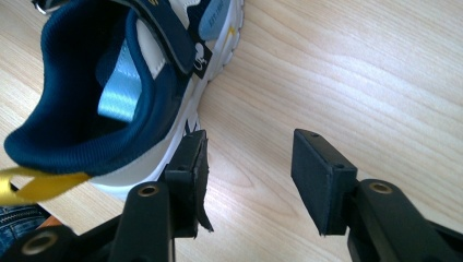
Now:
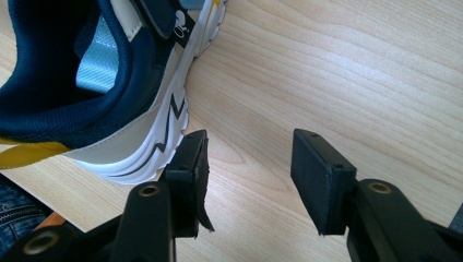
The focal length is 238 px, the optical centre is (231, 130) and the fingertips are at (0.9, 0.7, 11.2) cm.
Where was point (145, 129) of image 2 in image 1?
[161, 154]
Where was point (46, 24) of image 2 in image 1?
[72, 54]
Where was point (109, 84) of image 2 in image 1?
[130, 113]
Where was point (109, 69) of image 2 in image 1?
[130, 97]
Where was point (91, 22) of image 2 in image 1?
[112, 50]
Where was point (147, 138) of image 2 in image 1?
[162, 161]
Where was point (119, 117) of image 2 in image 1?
[139, 148]
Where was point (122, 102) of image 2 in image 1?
[143, 134]
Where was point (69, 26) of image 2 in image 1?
[92, 54]
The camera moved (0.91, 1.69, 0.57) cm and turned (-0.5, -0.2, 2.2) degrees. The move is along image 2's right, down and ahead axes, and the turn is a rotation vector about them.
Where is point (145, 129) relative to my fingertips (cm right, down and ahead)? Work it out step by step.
Same point in image 1: (161, 154)
Lens distortion: small
Without the rotation = (161, 154) rotated by (0.5, 0.2, -2.2) degrees = (163, 155)
Parallax in y = 155 - 129 = 26 px
Pixels from centre = 155 - 130 = 25 px
Depth = (focal length * move down - pixels from centre * move ahead) / parallax = (238 * 1.69 - 25 * 0.57) / 26 = (402.22 - 14.25) / 26 = 387.97 / 26 = 14.9 cm
Right of the camera = (x - centre x) * depth / focal length = (145 - 231) * 14.9 / 238 = -5.4 cm
Down from the camera = (y - centre y) * depth / focal length = (129 - 130) * 14.9 / 238 = -0.1 cm
From the fingertips = (right, down, depth) - fingertips = (-5.4, -0.1, 14.9) - (0.9, 0.7, 11.2) = (-6.3, -0.8, 3.7) cm
Would the fingertips close on that exact spot? no
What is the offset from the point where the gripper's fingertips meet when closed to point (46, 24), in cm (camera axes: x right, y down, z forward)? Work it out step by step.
Same point in image 1: (72, 54)
Lens distortion: small
Without the rotation = (72, 54) rotated by (0.5, 0.2, -2.2) degrees = (70, 58)
Parallax in y = 58 - 24 = 34 px
Pixels from centre = 58 - 130 = -72 px
Depth = (focal length * move down - pixels from centre * move ahead) / parallax = (238 * 1.69 - (-72) * 0.57) / 34 = (402.22 - (-41.04)) / 34 = 443.26 / 34 = 13.0 cm
Right of the camera = (x - centre x) * depth / focal length = (46 - 231) * 13.0 / 238 = -10.1 cm
Down from the camera = (y - centre y) * depth / focal length = (24 - 130) * 13.0 / 238 = -5.8 cm
From the fingertips = (right, down, depth) - fingertips = (-10.1, -5.8, 13.0) - (0.9, 0.7, 11.2) = (-11.0, -6.5, 1.8) cm
Would the fingertips close on that exact spot? no
